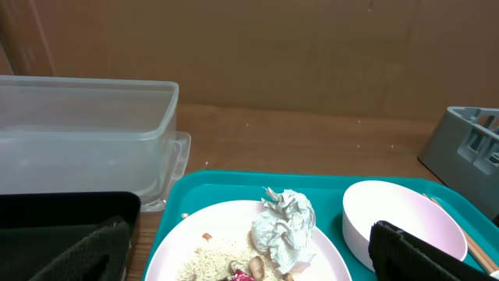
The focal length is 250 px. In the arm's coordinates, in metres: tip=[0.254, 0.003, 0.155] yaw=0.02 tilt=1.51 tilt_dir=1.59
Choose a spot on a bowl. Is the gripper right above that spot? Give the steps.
Bowl: pixel (401, 215)
Where the gripper would land: below the image
Error right in the image ≈ 0.203 m
Error up in the image ≈ 0.160 m
Image right, in the arm's axes = (cos(yaw), sin(yaw)) = (cos(0.02), sin(0.02)) = (1.000, 0.020)
Image up, in the arm's axes = (-sin(yaw), cos(yaw)) = (-0.020, 1.000)
Move = error right × image right + error up × image up = 0.203 × (1.000, 0.020) + 0.160 × (-0.020, 1.000) = (0.200, 0.164) m
Target = tip + move = (0.254, 0.003) + (0.200, 0.164) = (0.454, 0.167) m
Length of the move = √(0.200² + 0.164²) = 0.259 m
Lined up (within 0.02 m)? 0.259 ≥ 0.02, so no
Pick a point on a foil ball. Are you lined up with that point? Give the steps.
Foil ball: pixel (284, 226)
Where the gripper would land: below the image
Error right in the image ≈ 0.044 m
Error up in the image ≈ 0.106 m
Image right, in the arm's axes = (cos(yaw), sin(yaw)) = (cos(0.02), sin(0.02)) = (1.000, 0.020)
Image up, in the arm's axes = (-sin(yaw), cos(yaw)) = (-0.020, 1.000)
Move = error right × image right + error up × image up = 0.044 × (1.000, 0.020) + 0.106 × (-0.020, 1.000) = (0.042, 0.107) m
Target = tip + move = (0.254, 0.003) + (0.042, 0.107) = (0.296, 0.110) m
Length of the move = √(0.042² + 0.107²) = 0.115 m
Lined up (within 0.02 m)? 0.115 ≥ 0.02, so no
